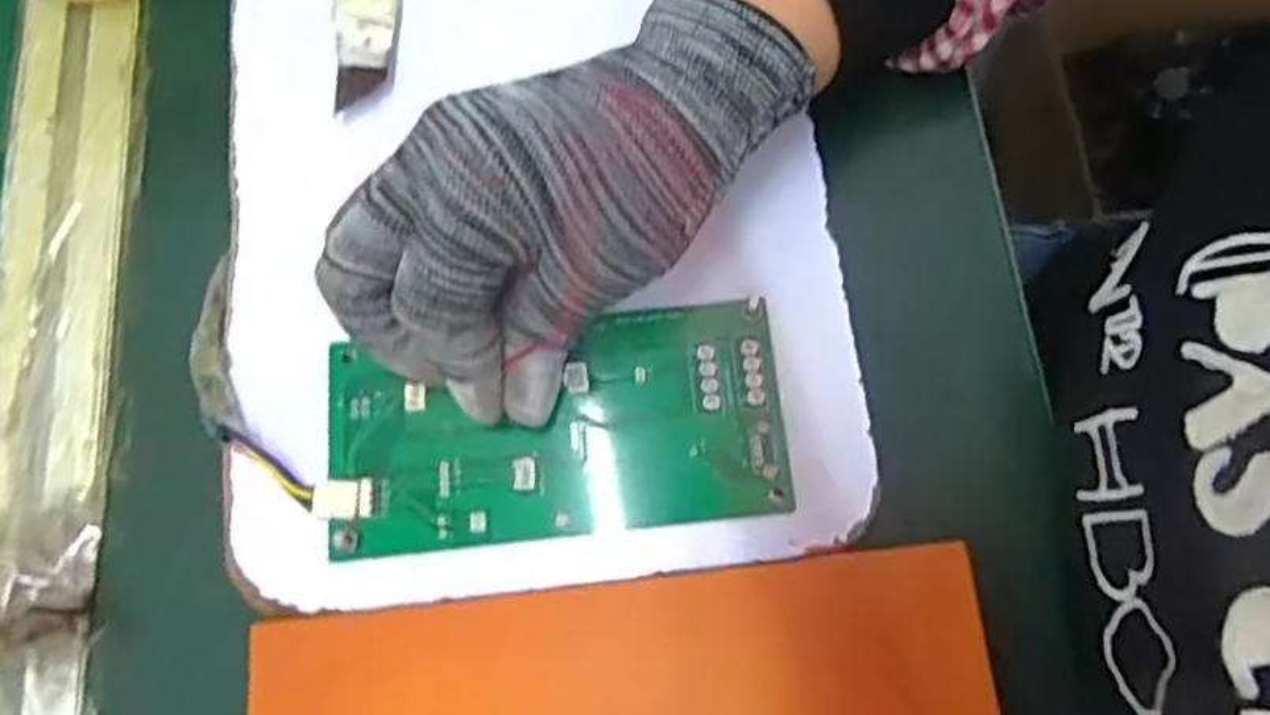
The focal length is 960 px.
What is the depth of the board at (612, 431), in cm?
28.4
